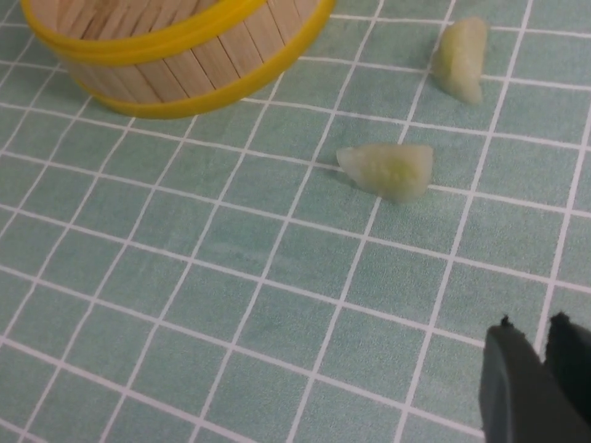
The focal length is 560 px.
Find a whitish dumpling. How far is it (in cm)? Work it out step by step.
Pixel: (389, 168)
Edge pixels: (384, 198), (385, 144)
Span in the image = √((385 − 384)² + (198 − 144)²) = 54 px
Real span ≈ 3.0 cm
Distance from the camera = focal length × real span / span in the image = 560 × 3.0 / 54 = 31.1 cm
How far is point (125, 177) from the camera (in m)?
0.378
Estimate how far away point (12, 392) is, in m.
0.325
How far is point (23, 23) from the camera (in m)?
0.496
